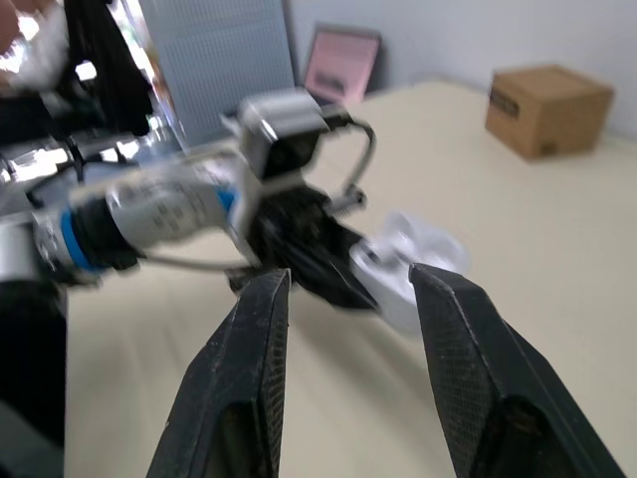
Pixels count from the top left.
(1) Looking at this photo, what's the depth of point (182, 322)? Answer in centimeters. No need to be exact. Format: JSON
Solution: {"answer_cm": 39}
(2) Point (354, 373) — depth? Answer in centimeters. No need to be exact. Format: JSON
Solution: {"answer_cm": 32}
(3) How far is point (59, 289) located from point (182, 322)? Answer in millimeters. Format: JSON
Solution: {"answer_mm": 114}
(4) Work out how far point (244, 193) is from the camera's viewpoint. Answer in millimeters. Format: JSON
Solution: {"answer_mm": 269}
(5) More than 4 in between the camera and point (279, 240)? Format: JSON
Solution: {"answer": true}
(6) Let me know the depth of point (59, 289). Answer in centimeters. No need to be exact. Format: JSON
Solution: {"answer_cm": 31}
